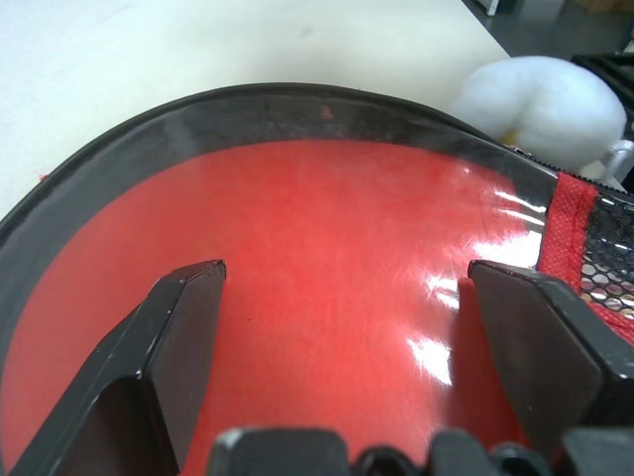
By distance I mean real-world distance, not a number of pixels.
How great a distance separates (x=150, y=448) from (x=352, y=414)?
0.044m

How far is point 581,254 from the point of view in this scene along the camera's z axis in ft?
0.372

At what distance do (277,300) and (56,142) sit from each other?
0.145m

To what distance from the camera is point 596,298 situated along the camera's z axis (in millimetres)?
104

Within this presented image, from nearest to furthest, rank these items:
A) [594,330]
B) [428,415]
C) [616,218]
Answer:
[594,330], [428,415], [616,218]

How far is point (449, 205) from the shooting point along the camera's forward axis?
13.0 centimetres

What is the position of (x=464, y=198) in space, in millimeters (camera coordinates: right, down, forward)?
(50, -14, 131)

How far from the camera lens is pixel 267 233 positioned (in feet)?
0.402

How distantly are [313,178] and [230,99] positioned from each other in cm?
4.9

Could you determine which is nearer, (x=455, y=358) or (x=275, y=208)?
(x=455, y=358)

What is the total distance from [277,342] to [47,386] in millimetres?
53

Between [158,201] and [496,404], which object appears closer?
[496,404]

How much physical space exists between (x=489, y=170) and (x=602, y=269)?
0.047 meters

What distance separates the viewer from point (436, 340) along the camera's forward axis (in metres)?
0.099

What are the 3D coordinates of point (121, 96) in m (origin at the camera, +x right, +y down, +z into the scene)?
(-0.105, -0.079, 0.211)

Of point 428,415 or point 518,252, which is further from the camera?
point 518,252

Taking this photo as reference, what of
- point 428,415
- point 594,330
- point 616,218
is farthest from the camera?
point 616,218

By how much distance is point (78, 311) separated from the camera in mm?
101

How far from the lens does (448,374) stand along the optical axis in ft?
0.307

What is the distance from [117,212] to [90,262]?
0.021 metres

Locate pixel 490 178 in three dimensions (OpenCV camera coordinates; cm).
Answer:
(6.1, -2.1, 13.5)

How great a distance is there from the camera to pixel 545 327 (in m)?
0.070

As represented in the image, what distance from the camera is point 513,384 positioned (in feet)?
0.272
